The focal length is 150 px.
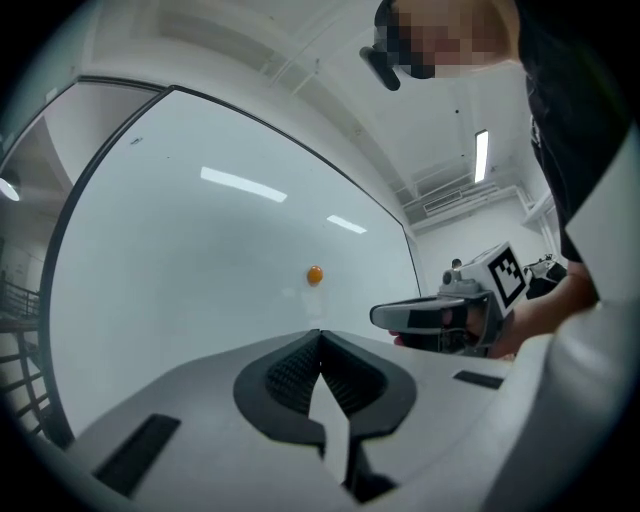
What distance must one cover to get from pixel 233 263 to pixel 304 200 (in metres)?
0.209

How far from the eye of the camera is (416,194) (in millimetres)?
3262

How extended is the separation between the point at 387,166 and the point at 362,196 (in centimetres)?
281.0

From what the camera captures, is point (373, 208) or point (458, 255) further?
point (458, 255)

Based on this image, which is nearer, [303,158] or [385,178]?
[303,158]

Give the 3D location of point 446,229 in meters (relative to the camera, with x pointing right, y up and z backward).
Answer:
(3.423, 0.728, -3.366)

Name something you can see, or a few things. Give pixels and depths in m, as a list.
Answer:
- magnet (314, 274): 0.266 m

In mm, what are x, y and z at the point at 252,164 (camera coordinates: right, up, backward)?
(-131, 178, -252)

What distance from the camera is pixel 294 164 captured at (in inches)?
13.37

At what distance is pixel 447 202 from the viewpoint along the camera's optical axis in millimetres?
2896

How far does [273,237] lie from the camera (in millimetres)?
244

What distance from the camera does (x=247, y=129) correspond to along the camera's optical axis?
264 mm

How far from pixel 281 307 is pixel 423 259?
4.480 m

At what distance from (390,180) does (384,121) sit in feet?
4.734

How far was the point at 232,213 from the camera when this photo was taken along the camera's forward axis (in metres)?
0.205

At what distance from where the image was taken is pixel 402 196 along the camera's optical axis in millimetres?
3435

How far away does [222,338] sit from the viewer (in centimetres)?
15.0

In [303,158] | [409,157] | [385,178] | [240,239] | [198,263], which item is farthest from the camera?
[385,178]
